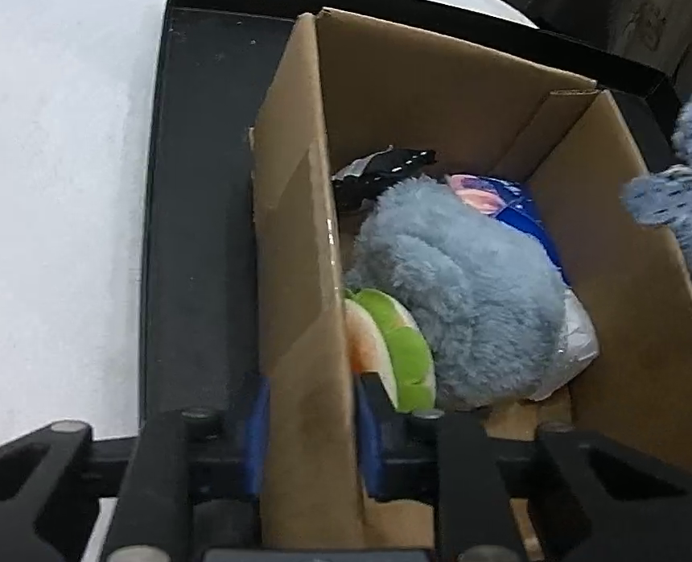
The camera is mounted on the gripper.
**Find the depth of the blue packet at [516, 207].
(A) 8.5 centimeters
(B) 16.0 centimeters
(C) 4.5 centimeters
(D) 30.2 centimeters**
(D) 30.2 centimeters

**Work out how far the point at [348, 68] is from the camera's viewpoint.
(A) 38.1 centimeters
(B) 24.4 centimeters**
(B) 24.4 centimeters

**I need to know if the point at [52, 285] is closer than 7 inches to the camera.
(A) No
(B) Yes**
(A) No

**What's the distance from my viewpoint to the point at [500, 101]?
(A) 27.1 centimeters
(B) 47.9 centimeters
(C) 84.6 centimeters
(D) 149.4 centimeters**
(A) 27.1 centimeters

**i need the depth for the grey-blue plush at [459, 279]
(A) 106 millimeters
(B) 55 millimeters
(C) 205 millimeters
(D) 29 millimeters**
(C) 205 millimeters

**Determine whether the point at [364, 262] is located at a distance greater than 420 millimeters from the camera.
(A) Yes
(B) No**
(B) No

